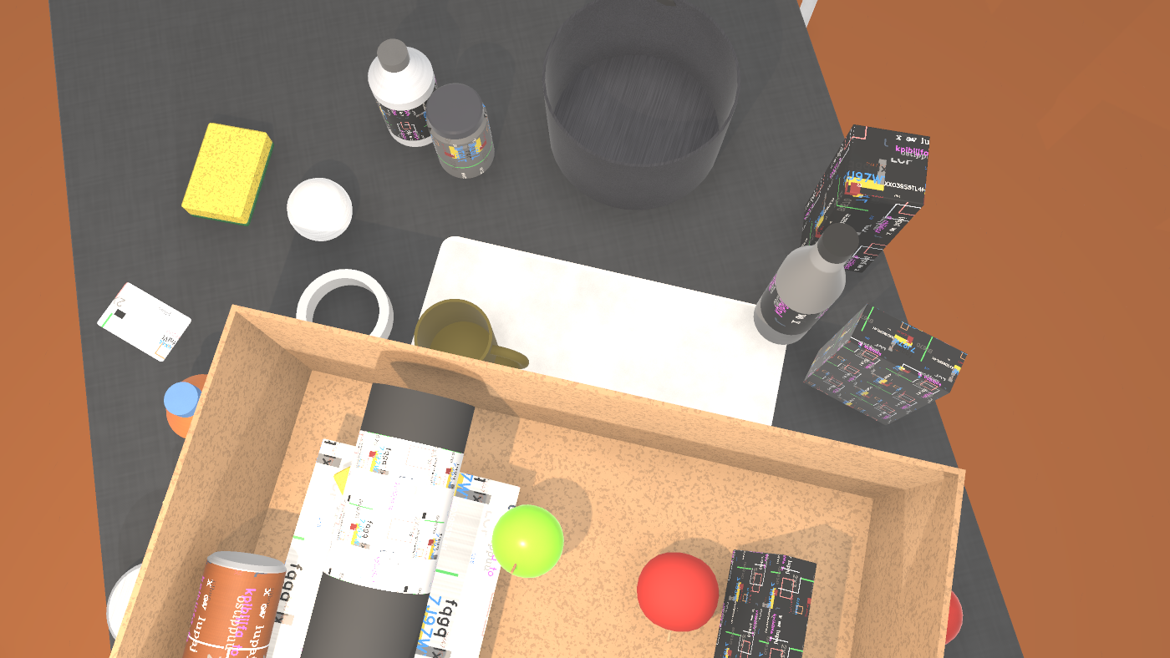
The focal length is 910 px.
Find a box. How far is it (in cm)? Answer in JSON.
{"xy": [869, 189], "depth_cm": 81.0}
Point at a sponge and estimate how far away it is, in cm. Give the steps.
Position in the image: (228, 174)
Edges: (213, 220), (242, 128)
Apparent span = √((242 − 213)² + (220 − 128)²) = 96 px
Real span ≈ 10.7 cm
Distance from the camera = focal length × real span ÷ apparent span = 910 × 10.7 ÷ 96 = 101.4 cm
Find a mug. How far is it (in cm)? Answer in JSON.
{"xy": [464, 334], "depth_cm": 96.3}
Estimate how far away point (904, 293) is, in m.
1.84
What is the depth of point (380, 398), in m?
0.74
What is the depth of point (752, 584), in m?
0.84
